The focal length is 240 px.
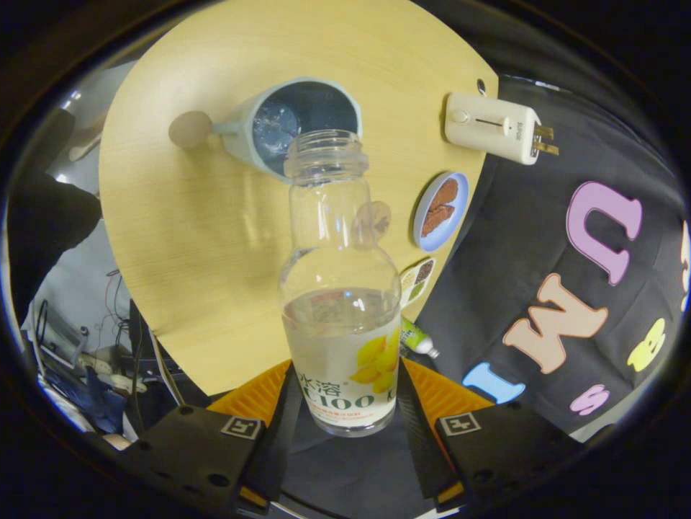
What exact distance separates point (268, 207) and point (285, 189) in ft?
0.103

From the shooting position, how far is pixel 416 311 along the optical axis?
0.812 metres

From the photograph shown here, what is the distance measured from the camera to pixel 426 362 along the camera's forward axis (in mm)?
891

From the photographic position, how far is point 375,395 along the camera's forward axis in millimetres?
103

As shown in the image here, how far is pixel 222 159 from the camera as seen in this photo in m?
0.198

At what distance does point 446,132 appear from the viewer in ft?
1.129

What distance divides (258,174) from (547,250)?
2.569ft

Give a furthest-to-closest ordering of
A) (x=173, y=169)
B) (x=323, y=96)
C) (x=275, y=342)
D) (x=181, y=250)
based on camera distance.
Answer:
(x=275, y=342)
(x=181, y=250)
(x=173, y=169)
(x=323, y=96)

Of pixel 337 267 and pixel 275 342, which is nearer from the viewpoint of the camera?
pixel 337 267

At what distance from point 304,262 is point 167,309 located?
27.8 cm

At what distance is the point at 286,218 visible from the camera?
0.284 meters

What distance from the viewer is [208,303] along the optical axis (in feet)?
0.915

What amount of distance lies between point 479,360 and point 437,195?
726mm

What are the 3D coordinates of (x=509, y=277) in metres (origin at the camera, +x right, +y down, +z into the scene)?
(0.546, 0.061, 0.644)

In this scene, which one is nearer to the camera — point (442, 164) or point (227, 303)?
point (227, 303)

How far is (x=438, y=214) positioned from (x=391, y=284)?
0.437 metres

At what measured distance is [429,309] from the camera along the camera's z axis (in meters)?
0.897

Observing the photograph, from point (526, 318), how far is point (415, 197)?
0.617 meters

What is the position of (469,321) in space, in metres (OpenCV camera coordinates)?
(0.461, 0.262, 0.761)

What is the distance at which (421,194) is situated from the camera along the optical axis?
0.422 meters

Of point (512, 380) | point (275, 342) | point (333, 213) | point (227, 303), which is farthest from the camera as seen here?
point (512, 380)

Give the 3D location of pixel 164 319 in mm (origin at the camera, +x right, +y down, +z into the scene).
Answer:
(-254, 92, 246)
